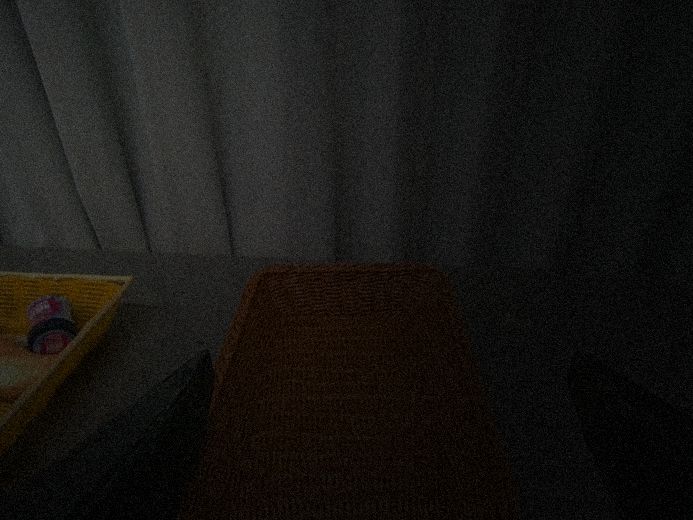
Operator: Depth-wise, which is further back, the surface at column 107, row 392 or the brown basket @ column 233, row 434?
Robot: surface at column 107, row 392
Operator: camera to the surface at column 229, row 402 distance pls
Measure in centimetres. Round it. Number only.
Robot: 38
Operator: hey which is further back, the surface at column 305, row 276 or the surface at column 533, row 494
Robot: surface at column 305, row 276
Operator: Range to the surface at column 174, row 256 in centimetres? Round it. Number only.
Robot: 71
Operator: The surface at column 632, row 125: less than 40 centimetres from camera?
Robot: no
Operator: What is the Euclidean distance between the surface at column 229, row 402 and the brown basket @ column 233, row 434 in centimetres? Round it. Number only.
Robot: 3
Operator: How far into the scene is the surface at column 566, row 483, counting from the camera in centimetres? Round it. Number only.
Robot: 37
